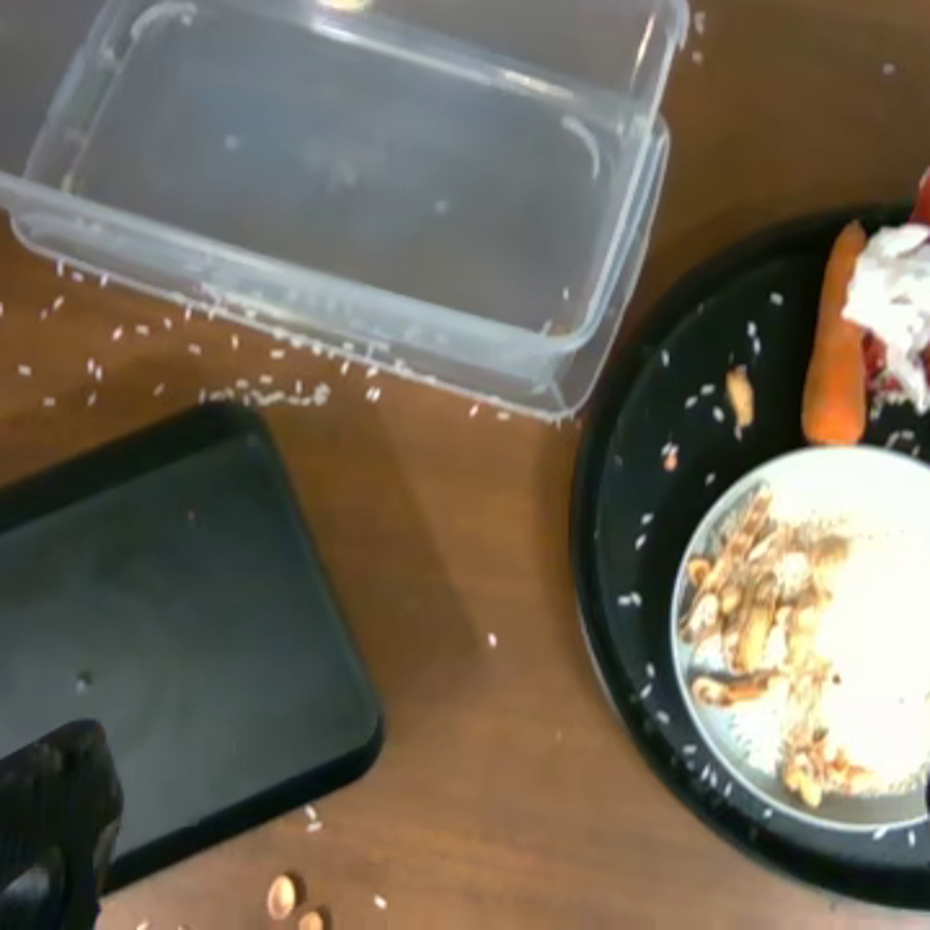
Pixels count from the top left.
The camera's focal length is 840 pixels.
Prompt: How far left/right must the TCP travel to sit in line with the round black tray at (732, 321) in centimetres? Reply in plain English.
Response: Measured sideways from the fingers, the position of the round black tray is 10.8 centimetres to the right.

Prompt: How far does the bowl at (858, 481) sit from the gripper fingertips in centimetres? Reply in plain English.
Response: The bowl at (858, 481) is located 37.6 centimetres from the end effector's fingertips.

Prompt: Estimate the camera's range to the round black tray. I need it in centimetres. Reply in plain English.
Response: The estimated depth of the round black tray from the camera is 45.5 centimetres.

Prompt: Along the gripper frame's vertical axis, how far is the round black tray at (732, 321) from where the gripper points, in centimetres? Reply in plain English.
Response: The TCP, moving up or down in the end effector's frame to center on the round black tray at (732, 321), needs to go 5.7 centimetres down.

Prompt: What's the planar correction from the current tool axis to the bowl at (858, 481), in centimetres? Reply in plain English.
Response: In the gripper's own frame, pointing the fingers straight at the bowl at (858, 481) calls for a shift of 16.8 centimetres to the right and 12.4 centimetres down.

